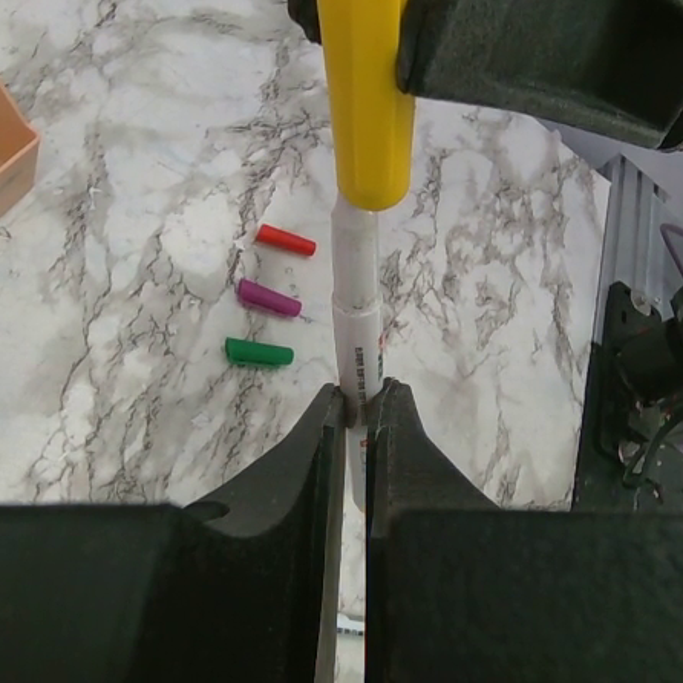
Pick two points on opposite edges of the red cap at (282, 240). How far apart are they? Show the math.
True size ≈ 4.0 cm
Endpoints: (257, 232), (314, 251)
Size in the image = √((314 − 257)² + (251 − 232)²) = 60 px
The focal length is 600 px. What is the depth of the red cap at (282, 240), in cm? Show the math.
Distance = focal length × true size / size in the image = 600 × 4.0 / 60 = 40.0 cm
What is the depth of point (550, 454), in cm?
46.9
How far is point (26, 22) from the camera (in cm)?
37.7
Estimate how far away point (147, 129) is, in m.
0.39
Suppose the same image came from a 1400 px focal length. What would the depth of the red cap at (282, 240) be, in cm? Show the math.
Distance = focal length × true size / size in the image = 1400 × 4.0 / 60 = 93.3 cm
